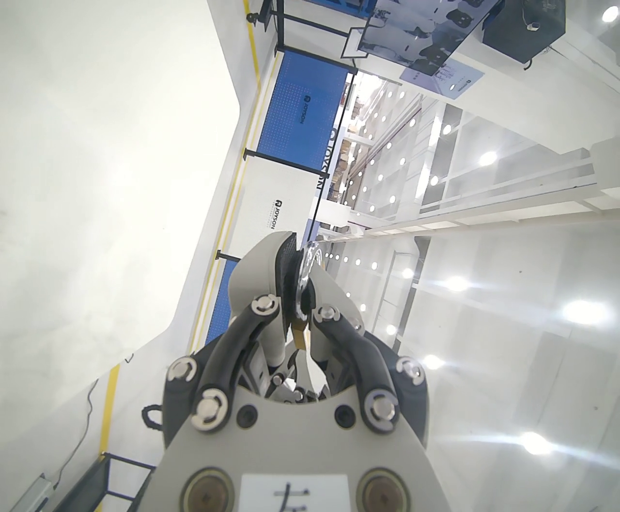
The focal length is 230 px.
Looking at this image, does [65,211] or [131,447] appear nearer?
[65,211]

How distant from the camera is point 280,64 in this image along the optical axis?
2.898m

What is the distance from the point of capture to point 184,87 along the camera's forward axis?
0.329 metres

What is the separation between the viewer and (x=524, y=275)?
4.912 meters

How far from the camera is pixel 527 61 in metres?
1.864

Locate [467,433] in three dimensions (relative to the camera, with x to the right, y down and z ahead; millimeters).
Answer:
(4402, 4686, 5728)

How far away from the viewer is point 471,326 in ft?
20.454

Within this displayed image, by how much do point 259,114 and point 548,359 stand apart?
23.123ft

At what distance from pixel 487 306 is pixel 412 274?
2.873 metres

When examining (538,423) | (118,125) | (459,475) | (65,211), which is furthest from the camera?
(459,475)

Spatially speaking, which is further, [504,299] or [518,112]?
[504,299]

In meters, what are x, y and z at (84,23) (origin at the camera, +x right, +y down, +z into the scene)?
(-0.179, -0.192, 0.161)

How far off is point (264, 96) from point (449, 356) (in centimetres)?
809.8

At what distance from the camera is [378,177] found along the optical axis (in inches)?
378.34

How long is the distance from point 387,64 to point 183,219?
3011 mm

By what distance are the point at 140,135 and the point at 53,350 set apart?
0.280 metres

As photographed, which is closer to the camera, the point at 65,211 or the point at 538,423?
the point at 65,211

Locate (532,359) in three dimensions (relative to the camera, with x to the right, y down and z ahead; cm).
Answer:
(500.3, 222.8, 464.5)

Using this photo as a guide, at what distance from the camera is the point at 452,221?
6.041 metres

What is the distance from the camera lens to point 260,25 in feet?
7.104

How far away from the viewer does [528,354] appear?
15.568ft

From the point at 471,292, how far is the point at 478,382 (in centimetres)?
236.1

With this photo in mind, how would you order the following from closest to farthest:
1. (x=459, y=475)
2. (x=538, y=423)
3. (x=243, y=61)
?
(x=243, y=61), (x=538, y=423), (x=459, y=475)
